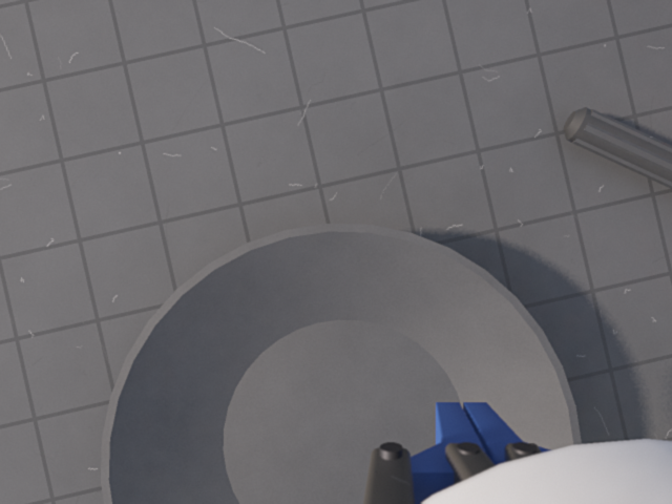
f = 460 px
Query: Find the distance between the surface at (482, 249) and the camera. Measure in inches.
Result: Around 7.5 inches
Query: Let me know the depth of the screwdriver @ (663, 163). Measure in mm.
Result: Around 171 millimetres
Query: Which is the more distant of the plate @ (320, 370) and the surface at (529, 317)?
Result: The plate @ (320, 370)
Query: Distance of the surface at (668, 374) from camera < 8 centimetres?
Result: No
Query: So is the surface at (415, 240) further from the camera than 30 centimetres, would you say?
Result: No
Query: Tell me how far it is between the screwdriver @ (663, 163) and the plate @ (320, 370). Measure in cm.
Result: Around 15.9 centimetres
